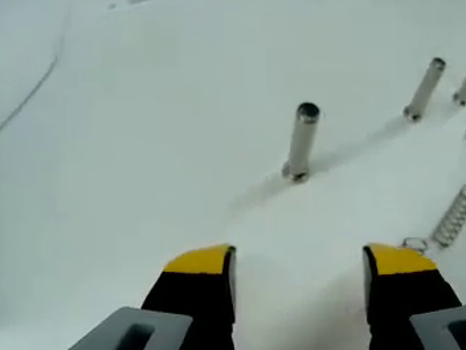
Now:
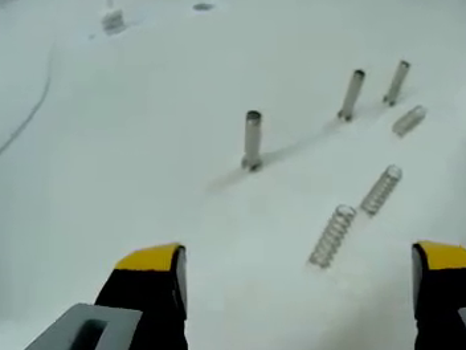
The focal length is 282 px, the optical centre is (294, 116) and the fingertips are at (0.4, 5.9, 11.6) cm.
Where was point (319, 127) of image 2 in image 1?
[381, 126]
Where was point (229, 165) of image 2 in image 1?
[267, 170]
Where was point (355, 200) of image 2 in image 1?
[424, 229]
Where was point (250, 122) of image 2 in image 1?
[303, 118]
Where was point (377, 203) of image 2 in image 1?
[453, 233]
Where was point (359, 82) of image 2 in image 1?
[438, 73]
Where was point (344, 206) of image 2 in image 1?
[414, 239]
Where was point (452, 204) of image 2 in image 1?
out of view
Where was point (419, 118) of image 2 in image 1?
out of view
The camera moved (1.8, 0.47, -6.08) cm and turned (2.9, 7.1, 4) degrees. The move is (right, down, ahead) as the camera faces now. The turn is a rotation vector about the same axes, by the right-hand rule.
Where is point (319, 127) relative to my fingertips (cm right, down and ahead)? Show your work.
Same point in image 1: (381, 126)
Lens distortion: too large to triangulate
Estimated depth: about 28.2 cm
Right of the camera = (x - centre x) * depth / focal length = (319 - 294) * 28.2 / 282 = 2.5 cm
Down from the camera = (y - centre y) * depth / focal length = (127 - 116) * 28.2 / 282 = 1.1 cm
Offset = (right, down, depth) - fingertips = (2.5, 1.1, 28.2) - (0.4, 5.9, 11.6) = (2.1, -4.8, 16.6) cm
Between the fingers? no
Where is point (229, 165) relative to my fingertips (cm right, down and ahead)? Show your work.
Same point in image 1: (267, 170)
Lens distortion: small
With the camera's turn undone = (267, 170) rotated by (-2.9, -7.1, -4) degrees = (235, 189)
Shift in y = 189 - 165 = 24 px
Pixels from centre = 189 - 116 = 73 px
Depth = (focal length * move down - pixels from centre * move ahead) / shift = (282 * 0.47 - 73 * (-6.08)) / 24 = (132.54 - (-443.84)) / 24 = 576.38 / 24 = 24.0 cm
Right of the camera: about -5.7 cm
Down from the camera: about 4.2 cm
Offset = (right, down, depth) - fingertips = (-5.7, 4.2, 24.0) - (0.4, 5.9, 11.6) = (-6.1, -1.7, 12.4) cm
Between the fingers? no
